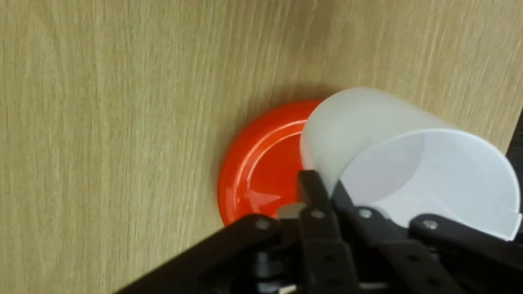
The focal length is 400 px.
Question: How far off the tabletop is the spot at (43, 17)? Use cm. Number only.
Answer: 0.0

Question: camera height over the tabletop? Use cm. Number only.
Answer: 27.1

